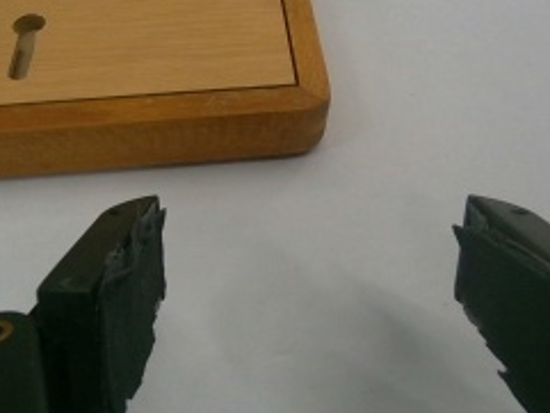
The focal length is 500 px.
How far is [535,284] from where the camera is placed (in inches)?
2.82

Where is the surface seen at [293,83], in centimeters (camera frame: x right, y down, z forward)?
(0.5, -3.5, 14.2)

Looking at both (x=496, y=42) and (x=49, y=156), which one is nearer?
(x=49, y=156)

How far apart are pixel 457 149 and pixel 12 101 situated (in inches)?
5.15

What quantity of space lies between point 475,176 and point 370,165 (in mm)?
32

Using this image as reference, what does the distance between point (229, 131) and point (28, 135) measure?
0.054 m

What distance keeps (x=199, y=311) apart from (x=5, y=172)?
0.231 feet

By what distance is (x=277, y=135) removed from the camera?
0.144 m

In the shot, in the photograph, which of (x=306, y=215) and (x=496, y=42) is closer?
(x=306, y=215)

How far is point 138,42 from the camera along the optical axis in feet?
0.487

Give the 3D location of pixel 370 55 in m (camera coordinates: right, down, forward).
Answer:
(0.034, -0.054, 0.176)

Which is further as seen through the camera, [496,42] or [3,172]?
[496,42]

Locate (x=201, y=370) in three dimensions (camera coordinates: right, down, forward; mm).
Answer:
(-17, 39, 118)

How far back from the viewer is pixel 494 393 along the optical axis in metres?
0.117

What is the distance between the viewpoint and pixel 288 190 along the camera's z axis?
0.478ft

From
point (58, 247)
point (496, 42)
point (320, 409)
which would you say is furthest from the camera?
point (496, 42)

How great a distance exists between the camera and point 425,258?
13.5cm

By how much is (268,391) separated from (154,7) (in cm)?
12.0

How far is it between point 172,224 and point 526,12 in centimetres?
15.8

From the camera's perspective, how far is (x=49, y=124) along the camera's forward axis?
0.429ft

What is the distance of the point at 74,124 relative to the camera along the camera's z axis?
0.131m

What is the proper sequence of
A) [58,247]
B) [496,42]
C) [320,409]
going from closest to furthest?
[320,409] < [58,247] < [496,42]

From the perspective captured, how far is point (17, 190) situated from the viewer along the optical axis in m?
0.145
